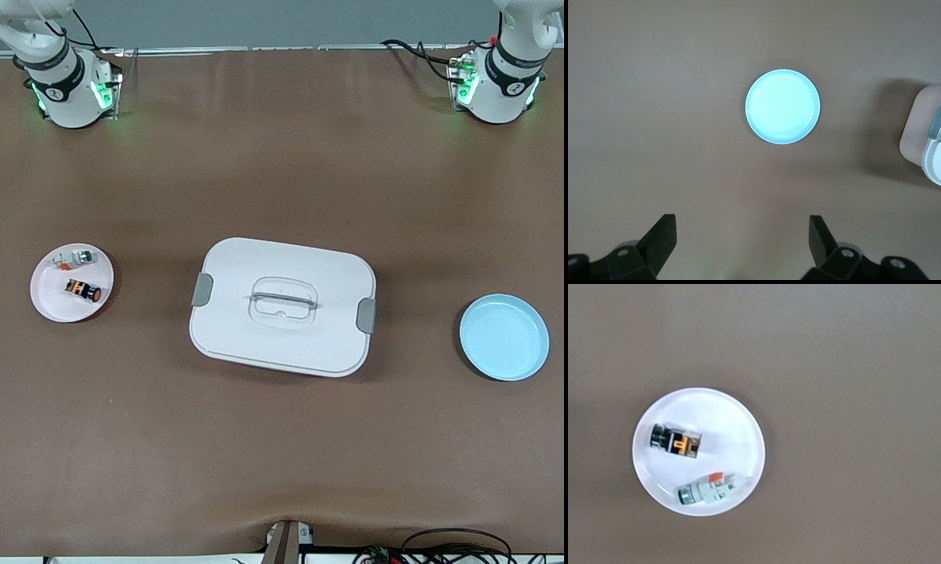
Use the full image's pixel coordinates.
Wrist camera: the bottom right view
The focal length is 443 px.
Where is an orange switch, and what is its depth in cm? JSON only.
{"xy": [678, 444], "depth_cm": 59.2}
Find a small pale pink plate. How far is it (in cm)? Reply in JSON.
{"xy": [741, 424], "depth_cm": 61.4}
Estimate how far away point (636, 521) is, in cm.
66.3
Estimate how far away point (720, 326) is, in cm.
58.9
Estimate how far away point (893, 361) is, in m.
0.596
